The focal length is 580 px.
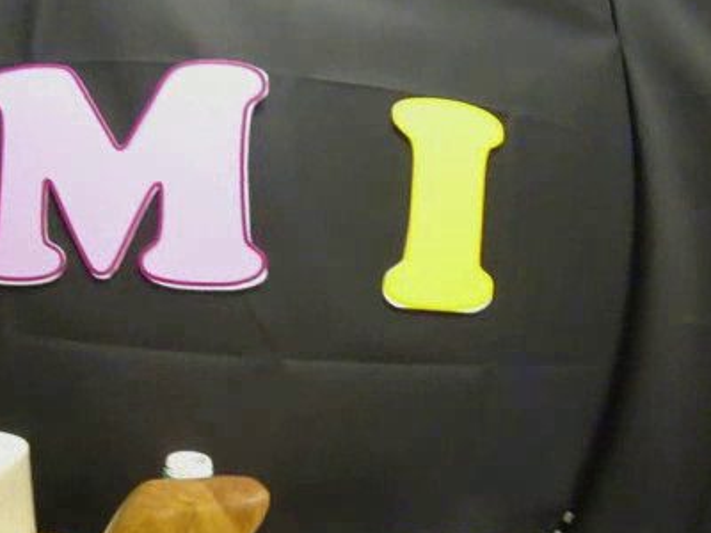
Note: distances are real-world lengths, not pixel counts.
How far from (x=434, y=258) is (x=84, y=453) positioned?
0.510 metres

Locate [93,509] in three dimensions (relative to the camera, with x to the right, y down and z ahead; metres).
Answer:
(-0.303, 0.349, 0.595)

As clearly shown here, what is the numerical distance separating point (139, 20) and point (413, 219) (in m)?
0.436

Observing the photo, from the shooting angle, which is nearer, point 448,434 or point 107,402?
point 107,402

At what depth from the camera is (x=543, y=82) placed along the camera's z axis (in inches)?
30.89

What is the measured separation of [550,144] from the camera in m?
0.783

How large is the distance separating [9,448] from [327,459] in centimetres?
39.0

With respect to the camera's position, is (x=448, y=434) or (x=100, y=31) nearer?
(x=100, y=31)

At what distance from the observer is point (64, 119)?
0.580 m

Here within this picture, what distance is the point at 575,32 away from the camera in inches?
32.07

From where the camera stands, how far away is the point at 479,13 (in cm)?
75.7

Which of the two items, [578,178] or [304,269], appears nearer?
[304,269]

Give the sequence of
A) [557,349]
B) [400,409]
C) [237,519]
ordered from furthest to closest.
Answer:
[557,349] → [400,409] → [237,519]

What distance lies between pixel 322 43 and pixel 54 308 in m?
0.500

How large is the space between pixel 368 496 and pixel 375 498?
12 mm

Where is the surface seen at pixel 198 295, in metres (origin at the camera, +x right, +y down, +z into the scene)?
(-0.178, 0.038, 0.630)

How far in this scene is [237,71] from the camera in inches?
25.30

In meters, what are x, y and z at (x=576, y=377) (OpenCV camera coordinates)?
(0.347, 0.174, 0.805)

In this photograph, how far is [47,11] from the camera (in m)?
0.577

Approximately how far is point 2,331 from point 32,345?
0.138 ft

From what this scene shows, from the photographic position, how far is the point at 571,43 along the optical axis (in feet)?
2.657

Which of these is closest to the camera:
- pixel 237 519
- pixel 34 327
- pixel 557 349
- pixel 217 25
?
pixel 237 519

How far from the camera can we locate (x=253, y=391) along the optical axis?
0.651m
